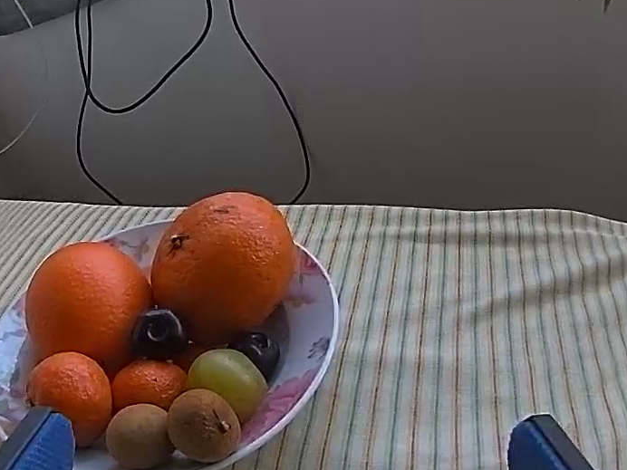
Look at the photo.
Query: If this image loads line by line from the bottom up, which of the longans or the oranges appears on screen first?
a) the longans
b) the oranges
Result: a) the longans
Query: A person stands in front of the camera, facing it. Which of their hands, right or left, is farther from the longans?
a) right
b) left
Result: b) left
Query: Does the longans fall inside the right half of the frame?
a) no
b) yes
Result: a) no
